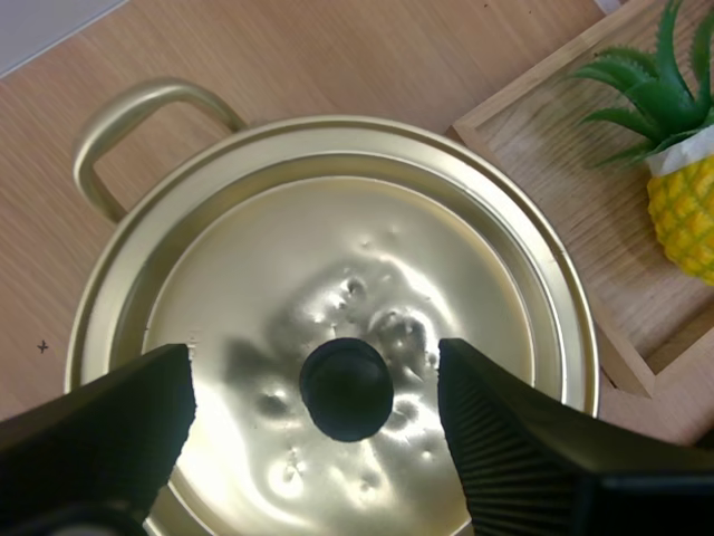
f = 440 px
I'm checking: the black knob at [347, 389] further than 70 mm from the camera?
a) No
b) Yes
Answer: b)
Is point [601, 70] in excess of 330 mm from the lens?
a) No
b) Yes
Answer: a)
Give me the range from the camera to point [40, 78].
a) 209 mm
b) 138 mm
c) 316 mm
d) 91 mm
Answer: a)
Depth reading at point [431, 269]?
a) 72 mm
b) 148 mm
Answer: b)
